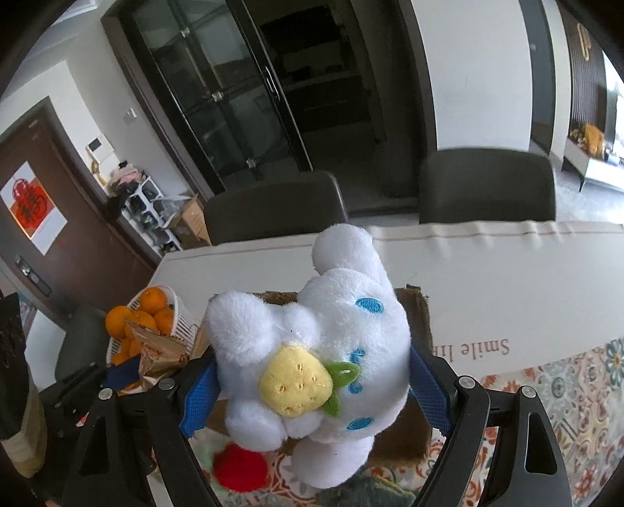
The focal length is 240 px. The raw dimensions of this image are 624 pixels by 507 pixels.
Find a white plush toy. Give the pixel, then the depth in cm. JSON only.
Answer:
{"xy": [312, 359], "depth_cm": 8.0}

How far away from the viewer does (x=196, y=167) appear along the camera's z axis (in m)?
1.440

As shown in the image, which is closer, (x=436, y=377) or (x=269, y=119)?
(x=436, y=377)

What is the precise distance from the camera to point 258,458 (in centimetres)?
24.4

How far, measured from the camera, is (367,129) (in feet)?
8.368

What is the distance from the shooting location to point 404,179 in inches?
58.02

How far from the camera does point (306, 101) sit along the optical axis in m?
2.486

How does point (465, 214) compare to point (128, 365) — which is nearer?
point (128, 365)

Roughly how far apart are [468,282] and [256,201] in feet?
1.517

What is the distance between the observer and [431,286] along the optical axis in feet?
1.176

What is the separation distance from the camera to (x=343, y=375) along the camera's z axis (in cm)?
8.0

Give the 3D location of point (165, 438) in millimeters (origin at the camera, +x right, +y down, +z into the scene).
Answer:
(-44, 49, 46)

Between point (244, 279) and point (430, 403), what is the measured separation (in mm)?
468

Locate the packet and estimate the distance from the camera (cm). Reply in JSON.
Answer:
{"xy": [160, 347], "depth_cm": 12.1}

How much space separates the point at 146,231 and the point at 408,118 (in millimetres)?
2079

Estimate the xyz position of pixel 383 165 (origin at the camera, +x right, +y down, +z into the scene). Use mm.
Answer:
(445, -678, 1430)

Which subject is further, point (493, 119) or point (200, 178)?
point (200, 178)

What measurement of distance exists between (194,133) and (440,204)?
1.536 m

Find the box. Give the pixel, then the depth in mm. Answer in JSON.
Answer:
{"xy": [417, 312], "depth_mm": 203}

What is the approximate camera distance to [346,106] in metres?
2.469
